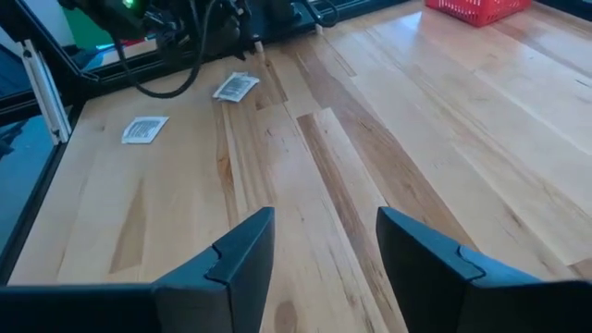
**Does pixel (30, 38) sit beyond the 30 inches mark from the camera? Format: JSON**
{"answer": false}

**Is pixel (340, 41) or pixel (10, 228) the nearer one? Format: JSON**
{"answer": "pixel (10, 228)"}

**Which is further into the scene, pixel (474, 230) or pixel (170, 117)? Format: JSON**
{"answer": "pixel (170, 117)"}

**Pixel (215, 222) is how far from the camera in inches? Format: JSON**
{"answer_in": 11.2}

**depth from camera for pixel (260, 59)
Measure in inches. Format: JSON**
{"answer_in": 18.9}

